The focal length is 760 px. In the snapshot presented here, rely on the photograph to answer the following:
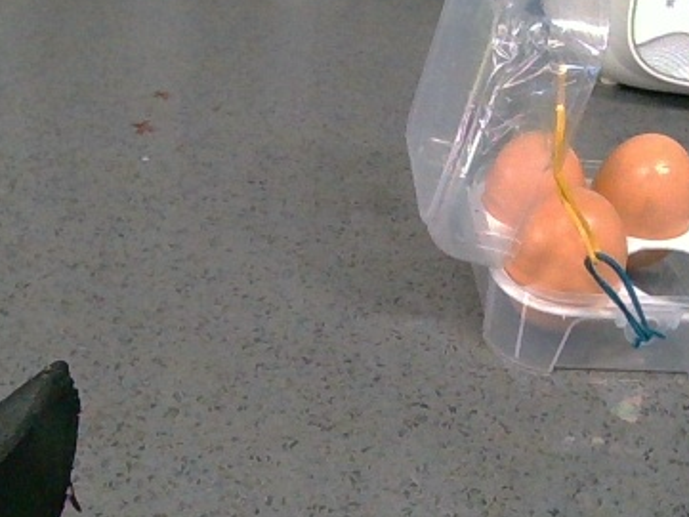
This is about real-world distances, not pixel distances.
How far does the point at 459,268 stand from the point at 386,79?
22.7cm

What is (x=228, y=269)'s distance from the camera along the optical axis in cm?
32.2

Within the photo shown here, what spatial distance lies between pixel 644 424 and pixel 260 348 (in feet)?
0.444

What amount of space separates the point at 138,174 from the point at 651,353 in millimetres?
254

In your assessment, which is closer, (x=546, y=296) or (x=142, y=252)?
(x=546, y=296)

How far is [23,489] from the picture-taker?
8.4 centimetres

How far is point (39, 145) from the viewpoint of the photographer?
405mm

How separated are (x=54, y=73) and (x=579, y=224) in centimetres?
37.5

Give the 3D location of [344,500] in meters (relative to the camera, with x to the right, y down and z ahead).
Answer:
(0.000, 0.071, 0.228)

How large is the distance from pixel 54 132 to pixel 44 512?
1.206 feet

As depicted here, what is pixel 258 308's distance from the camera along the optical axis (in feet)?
0.985

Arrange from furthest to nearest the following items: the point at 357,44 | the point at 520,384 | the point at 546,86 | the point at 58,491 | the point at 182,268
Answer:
the point at 357,44 → the point at 182,268 → the point at 520,384 → the point at 546,86 → the point at 58,491

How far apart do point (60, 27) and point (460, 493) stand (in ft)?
1.633

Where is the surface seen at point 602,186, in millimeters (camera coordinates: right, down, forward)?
(103, -29, 307)

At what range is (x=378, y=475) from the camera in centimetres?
23.6

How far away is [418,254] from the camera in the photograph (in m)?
0.339

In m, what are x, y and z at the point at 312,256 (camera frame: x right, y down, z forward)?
(-0.014, -0.001, 0.333)

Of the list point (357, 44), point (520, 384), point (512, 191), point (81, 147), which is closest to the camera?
point (512, 191)

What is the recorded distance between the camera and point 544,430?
25.7 cm

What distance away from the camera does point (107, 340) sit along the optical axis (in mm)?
280

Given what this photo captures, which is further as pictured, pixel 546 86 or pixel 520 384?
pixel 520 384

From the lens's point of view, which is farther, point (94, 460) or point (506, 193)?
point (506, 193)

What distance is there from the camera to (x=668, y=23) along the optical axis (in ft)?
1.542
